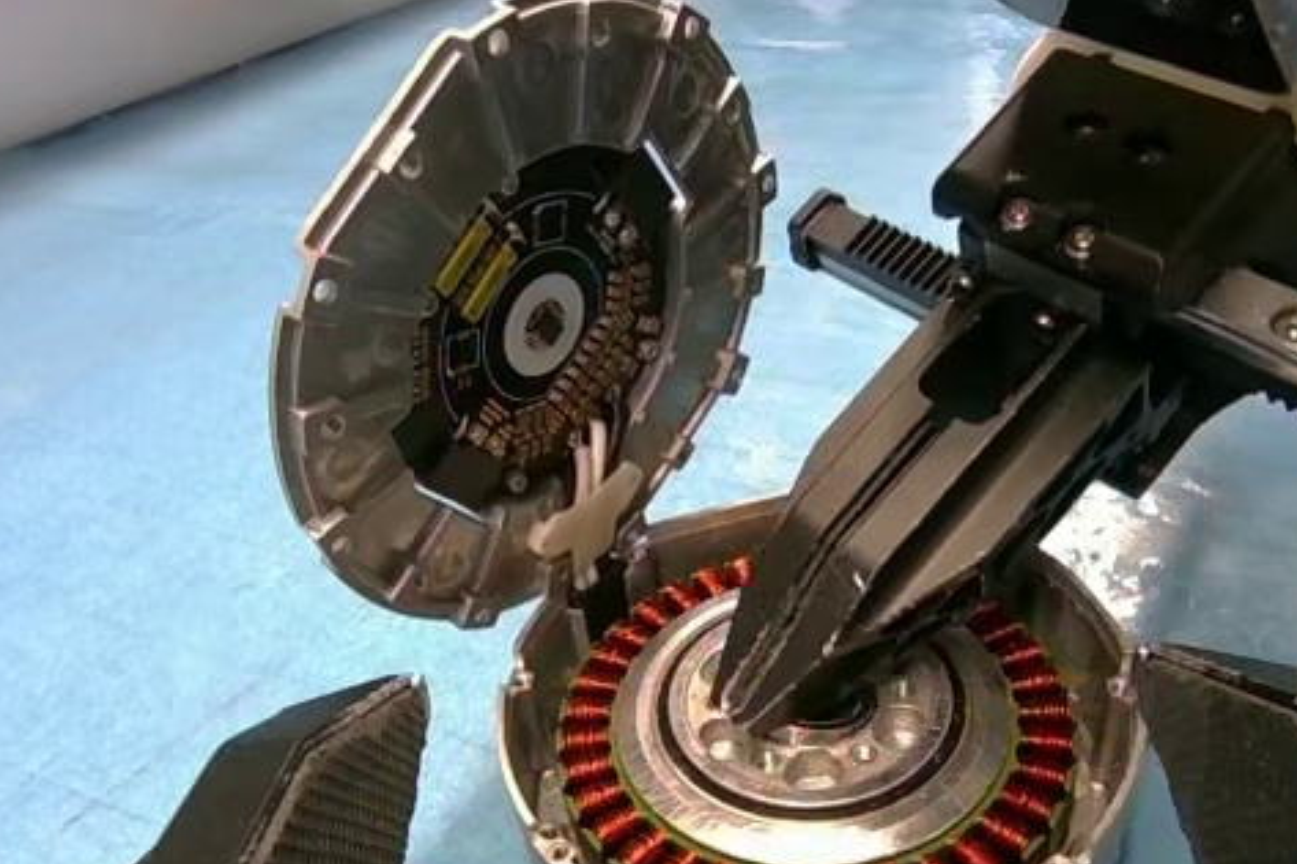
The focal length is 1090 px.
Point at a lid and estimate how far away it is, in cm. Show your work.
Pixel: (508, 330)
Opposite edges: (335, 568), (710, 36)
Size in pixels = sqrt((710 - 335)^2 + (568 - 36)^2) = 651 px
Physical size ≈ 8.4 cm
Distance from the camera = focal length * physical size / size in pixels = 1090 * 8.4 / 651 = 14.1 cm
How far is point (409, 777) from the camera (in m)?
0.103
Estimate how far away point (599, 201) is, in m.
0.146
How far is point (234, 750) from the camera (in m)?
0.083
